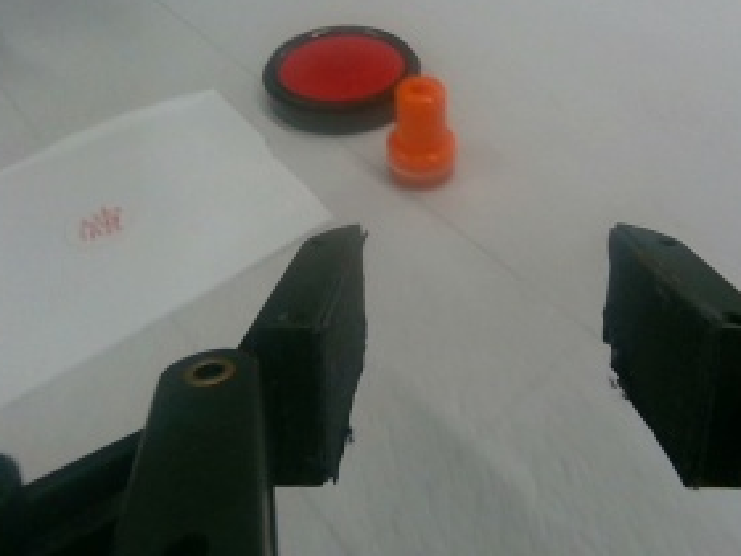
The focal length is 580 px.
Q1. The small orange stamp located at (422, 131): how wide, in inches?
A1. ~0.8 in

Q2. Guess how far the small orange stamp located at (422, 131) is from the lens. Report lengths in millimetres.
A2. ~204 mm

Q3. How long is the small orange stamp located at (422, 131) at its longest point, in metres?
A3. ~0.040 m

